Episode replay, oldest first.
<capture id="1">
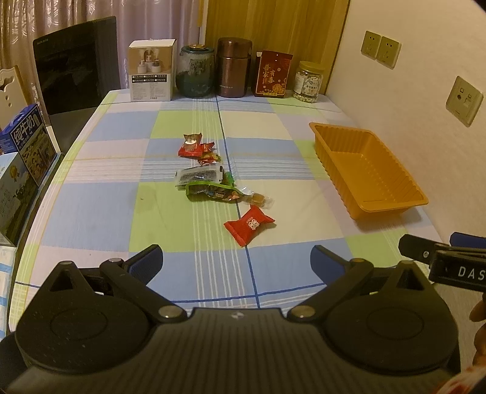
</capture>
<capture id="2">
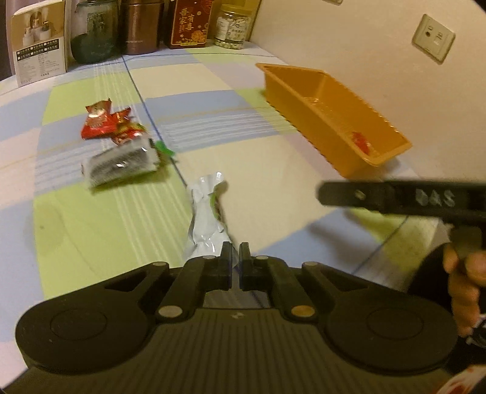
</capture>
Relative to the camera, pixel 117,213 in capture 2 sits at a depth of 0.199 meters.
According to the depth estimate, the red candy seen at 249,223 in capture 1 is 0.335 meters from the camera.
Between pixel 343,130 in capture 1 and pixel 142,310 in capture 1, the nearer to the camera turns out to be pixel 142,310 in capture 1.
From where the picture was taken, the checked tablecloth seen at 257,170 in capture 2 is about 0.279 meters away.
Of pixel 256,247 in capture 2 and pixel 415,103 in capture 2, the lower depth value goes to pixel 256,247 in capture 2.
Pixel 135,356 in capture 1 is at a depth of 0.039 meters.
